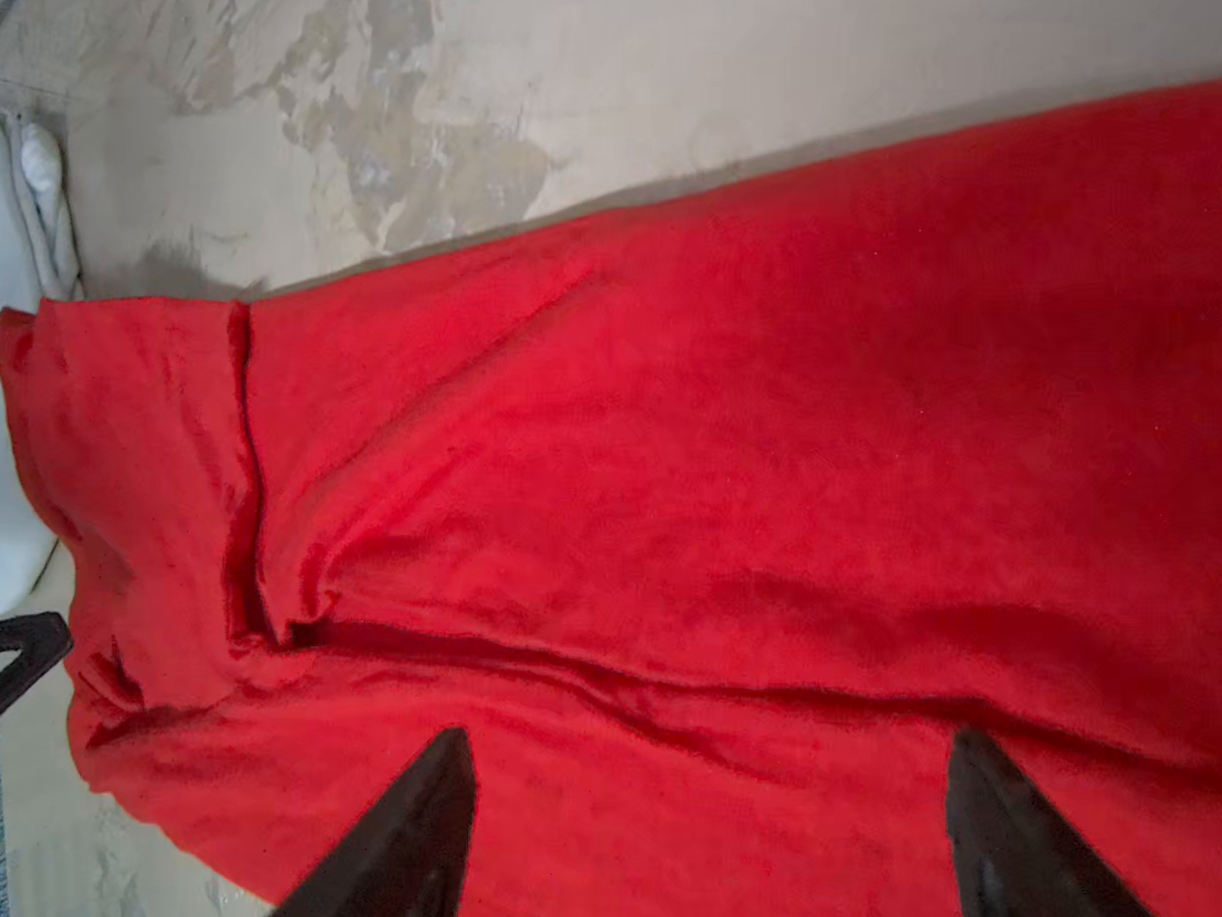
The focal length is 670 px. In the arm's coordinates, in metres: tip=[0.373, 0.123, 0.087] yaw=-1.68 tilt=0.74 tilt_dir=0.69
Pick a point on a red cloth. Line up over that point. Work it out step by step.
Red cloth: at (1137, 430)
Spot straight below the gripper: (863, 641)
Gap right in the picture: about 0.051 m
Gap up in the picture: about 0.045 m
Picture right, in the arm's axes = (cos(yaw), sin(yaw)) = (cos(-1.68), sin(-1.68)) = (-0.109, -0.994)
Picture up, in the arm's axes = (-sin(yaw), cos(yaw)) = (0.994, -0.109)
Move = gap right * picture right + gap up * picture up = 0.051 * (-0.109, -0.994) + 0.045 * (0.994, -0.109) = (0.039, -0.056) m
Target = tip + move = (0.373, 0.123) + (0.039, -0.056) = (0.412, 0.067) m
Length of the move = sqrt(0.039^2 + (-0.056)^2) = 0.068 m
Lined up before moving (within 0.02 m)? 0.068 >= 0.02, so no
